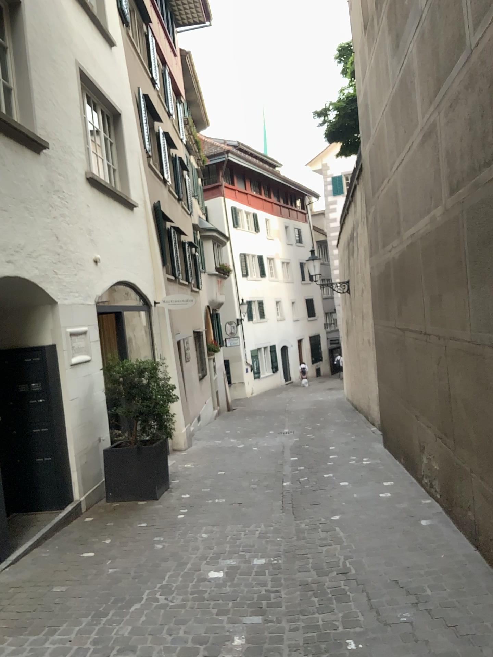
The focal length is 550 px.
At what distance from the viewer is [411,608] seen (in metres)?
3.11

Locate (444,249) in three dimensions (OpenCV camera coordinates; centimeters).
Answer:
(136, -54, 382)

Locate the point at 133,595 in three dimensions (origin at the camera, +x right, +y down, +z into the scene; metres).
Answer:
(-0.75, 1.76, 3.62)

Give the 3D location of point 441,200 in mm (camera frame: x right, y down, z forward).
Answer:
(1331, -867, 3787)

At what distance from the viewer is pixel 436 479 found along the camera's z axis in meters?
4.67

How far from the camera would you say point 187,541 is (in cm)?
462

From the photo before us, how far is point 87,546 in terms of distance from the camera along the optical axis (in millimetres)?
4680

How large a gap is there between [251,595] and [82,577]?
4.33 ft

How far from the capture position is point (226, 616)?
325cm

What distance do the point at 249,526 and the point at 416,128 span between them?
143 inches

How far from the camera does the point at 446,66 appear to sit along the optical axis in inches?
142

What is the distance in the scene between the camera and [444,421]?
4.30 metres

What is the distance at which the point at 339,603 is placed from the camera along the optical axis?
328 centimetres

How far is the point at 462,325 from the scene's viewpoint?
3602mm
